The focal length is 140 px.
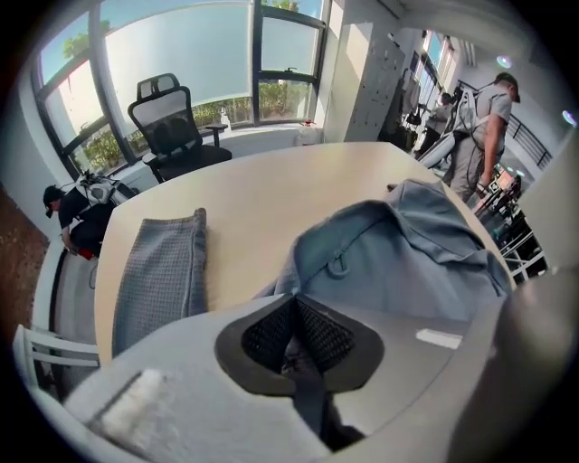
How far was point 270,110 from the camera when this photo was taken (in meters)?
1.505

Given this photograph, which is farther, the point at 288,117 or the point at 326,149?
the point at 288,117

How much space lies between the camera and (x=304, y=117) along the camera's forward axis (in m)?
1.797

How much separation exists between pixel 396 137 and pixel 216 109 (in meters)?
3.113

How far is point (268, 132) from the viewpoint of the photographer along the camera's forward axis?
1.425m

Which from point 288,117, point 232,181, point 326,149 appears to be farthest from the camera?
point 288,117

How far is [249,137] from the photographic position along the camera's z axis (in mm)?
1365

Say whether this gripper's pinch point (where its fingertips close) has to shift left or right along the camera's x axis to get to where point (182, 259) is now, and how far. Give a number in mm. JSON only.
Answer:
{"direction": "left", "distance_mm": 128}

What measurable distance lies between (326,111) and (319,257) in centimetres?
217.6

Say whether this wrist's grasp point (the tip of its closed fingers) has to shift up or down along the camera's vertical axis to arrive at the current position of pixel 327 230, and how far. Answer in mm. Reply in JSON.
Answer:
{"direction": "up", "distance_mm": 50}

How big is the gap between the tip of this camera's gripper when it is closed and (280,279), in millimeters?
22

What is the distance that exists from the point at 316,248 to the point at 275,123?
82.43 inches

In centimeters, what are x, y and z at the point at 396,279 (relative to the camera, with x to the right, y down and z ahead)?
(12.4, 6.3, 13.2)

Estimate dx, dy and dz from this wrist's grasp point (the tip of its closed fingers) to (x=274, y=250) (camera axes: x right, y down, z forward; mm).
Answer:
(-28, -26, 44)

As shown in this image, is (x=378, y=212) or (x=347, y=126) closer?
(x=378, y=212)

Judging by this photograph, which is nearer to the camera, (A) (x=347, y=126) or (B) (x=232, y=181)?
(B) (x=232, y=181)

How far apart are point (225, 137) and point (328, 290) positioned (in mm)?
1735

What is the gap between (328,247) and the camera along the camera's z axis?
0.455 ft

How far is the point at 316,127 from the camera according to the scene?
5.580 feet

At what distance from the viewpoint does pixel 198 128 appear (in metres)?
1.263

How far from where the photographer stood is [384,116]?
1.463 meters

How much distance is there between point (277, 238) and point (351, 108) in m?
1.889

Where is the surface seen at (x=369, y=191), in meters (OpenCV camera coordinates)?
(0.150, -0.068, 0.239)

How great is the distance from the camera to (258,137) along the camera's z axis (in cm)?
142.2

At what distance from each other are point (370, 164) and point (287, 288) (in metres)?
0.364

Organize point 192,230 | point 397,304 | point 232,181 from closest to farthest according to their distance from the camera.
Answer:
point 397,304, point 192,230, point 232,181

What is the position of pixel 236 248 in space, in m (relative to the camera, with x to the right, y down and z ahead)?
(-0.064, 0.025, 0.150)
